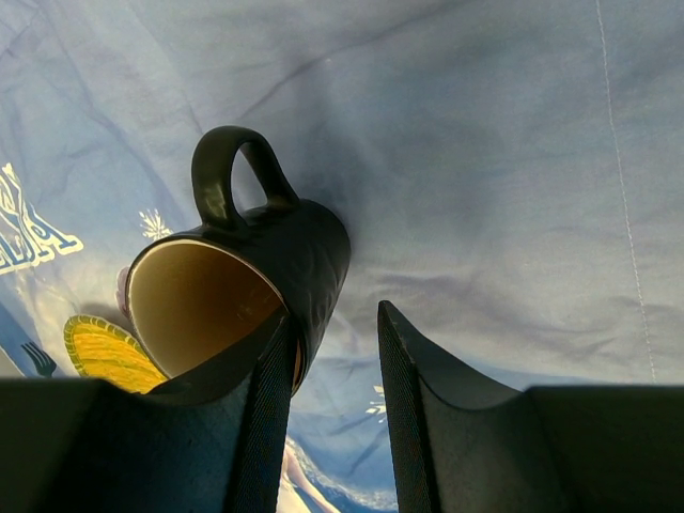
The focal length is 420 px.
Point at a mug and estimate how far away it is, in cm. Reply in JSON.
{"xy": [203, 288], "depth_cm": 16.3}
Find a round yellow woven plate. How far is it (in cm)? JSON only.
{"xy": [103, 350], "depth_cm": 38.0}
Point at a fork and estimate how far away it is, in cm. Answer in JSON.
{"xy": [46, 366], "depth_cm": 52.0}
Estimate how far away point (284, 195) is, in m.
0.171
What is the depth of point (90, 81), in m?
0.214
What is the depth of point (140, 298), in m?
0.148
